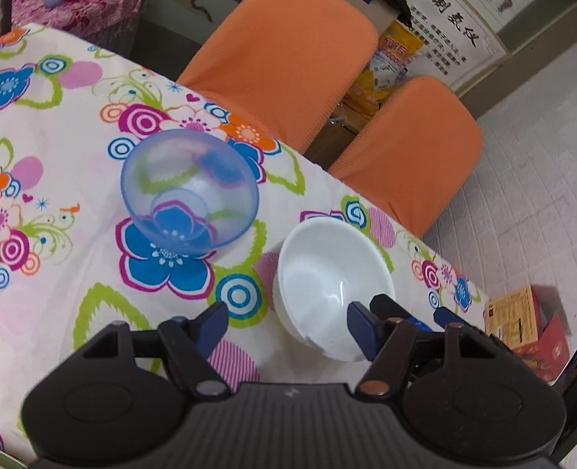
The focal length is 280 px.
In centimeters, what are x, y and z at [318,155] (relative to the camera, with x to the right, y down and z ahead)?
(10.5, -28.0, 95.9)

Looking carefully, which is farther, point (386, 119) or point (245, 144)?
point (386, 119)

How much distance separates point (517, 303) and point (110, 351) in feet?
1.851

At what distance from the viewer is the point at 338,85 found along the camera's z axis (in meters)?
0.578

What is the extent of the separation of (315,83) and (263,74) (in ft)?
0.429

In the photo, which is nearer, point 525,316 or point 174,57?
point 525,316

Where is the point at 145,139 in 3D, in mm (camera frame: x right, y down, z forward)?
(-101, -67, 170)

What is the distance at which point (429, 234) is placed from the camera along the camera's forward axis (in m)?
0.970

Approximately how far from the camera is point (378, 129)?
0.664 meters

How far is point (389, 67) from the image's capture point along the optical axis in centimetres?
83.9

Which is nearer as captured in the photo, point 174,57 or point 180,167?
point 180,167

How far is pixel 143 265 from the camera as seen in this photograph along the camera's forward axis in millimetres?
177

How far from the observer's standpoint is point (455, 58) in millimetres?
807

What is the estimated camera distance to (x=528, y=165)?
64.2 centimetres

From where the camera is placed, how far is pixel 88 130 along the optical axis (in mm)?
190

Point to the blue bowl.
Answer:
[190, 187]

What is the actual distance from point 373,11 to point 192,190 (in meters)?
0.875

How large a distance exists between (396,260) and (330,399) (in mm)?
307
